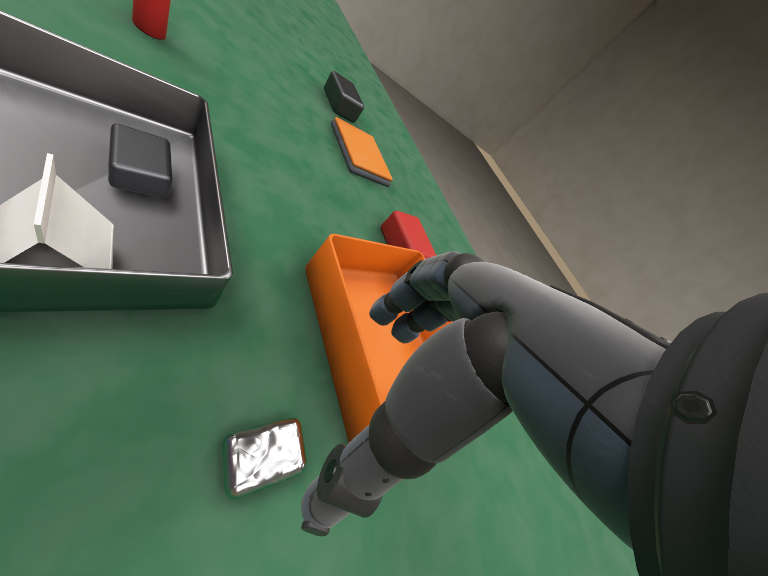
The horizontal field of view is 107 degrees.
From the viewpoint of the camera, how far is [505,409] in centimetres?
6.8

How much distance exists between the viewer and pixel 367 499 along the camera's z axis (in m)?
0.090

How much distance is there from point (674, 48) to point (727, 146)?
2.045 metres

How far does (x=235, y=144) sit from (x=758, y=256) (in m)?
6.935

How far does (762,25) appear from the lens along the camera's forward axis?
4.264m

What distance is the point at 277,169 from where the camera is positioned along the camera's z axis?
381 mm

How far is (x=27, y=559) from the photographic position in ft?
0.422

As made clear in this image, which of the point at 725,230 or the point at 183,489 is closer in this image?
the point at 183,489

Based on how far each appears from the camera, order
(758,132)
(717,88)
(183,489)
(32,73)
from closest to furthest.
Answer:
(183,489) → (32,73) → (758,132) → (717,88)

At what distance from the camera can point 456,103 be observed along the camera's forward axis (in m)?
5.698

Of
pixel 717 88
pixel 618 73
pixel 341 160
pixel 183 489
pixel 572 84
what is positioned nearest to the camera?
pixel 183 489

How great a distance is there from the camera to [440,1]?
4.138 m

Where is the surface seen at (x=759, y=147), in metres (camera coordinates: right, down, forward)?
(5.636, -2.109, 4.238)

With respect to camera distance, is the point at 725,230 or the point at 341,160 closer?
the point at 341,160

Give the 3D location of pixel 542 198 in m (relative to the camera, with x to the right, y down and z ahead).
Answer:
(3.594, -2.030, 6.403)

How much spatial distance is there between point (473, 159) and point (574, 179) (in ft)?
7.395

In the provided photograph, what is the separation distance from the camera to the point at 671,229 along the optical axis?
4880 mm

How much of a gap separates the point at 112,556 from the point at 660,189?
7245 mm

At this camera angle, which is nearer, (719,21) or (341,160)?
(341,160)

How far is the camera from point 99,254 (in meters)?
0.174

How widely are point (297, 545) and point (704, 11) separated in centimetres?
850.6

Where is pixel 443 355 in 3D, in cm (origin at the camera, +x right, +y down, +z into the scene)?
(1.5, 1.7, 7.2)

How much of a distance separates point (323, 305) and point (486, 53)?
659.3 cm
